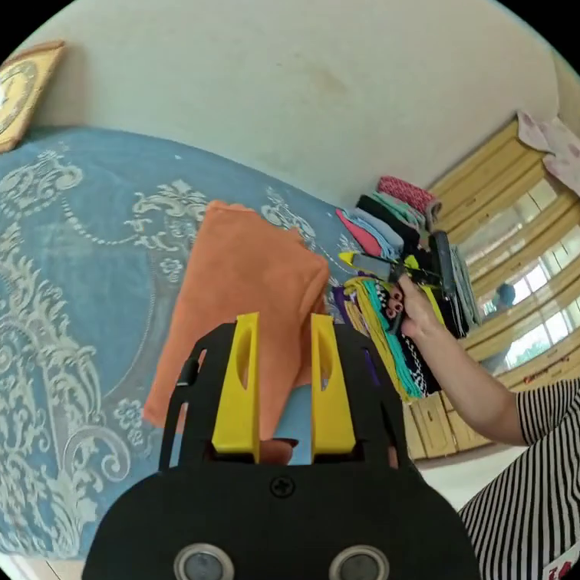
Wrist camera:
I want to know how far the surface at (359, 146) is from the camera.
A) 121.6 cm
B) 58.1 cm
A

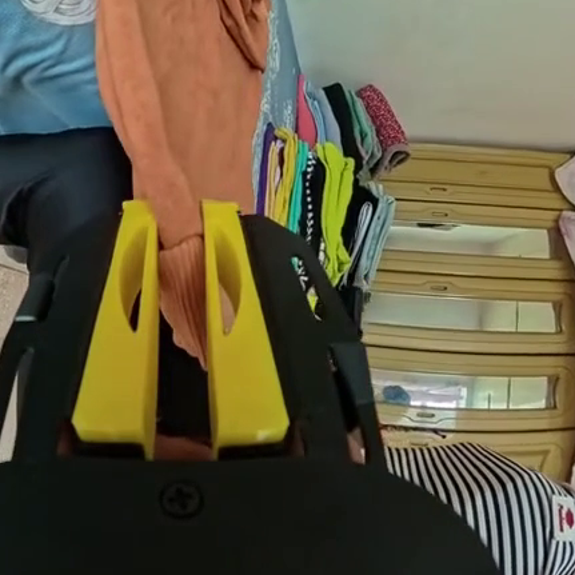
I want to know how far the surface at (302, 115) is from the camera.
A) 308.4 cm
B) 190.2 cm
B

